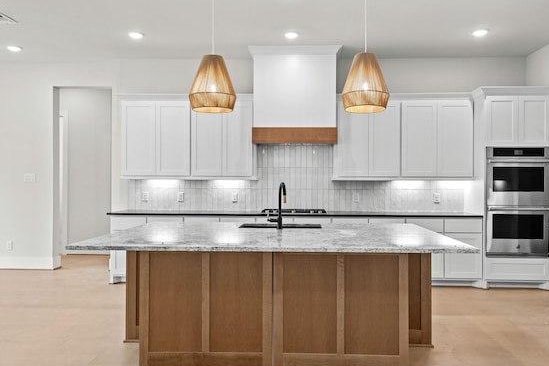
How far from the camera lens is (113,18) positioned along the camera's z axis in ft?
15.5

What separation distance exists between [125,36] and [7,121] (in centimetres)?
261

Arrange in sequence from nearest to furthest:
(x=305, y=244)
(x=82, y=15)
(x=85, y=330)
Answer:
(x=305, y=244)
(x=85, y=330)
(x=82, y=15)

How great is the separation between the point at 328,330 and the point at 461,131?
3.71m

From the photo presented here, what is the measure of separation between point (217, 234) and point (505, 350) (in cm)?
227

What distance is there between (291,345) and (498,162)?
3722 millimetres

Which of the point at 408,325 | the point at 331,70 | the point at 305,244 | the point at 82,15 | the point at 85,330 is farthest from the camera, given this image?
the point at 331,70

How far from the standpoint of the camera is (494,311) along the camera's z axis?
173 inches

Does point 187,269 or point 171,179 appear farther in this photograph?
point 171,179

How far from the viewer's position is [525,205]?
5.32m

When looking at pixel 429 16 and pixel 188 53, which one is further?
pixel 188 53

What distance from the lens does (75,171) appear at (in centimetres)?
812

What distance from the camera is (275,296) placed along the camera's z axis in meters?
2.92

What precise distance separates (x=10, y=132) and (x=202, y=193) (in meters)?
2.94

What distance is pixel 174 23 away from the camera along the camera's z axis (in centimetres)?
483

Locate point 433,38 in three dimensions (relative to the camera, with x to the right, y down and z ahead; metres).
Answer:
(1.80, -1.64, 5.21)

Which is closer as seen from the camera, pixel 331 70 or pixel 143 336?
pixel 143 336

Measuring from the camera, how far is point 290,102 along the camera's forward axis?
18.3 feet

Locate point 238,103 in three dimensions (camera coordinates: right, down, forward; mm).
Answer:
(-445, -986, 5772)

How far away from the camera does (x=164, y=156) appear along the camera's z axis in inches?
231

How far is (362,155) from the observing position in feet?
18.8

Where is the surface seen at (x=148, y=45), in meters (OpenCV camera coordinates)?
(-1.51, -1.65, 5.62)

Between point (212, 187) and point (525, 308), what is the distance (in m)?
3.89
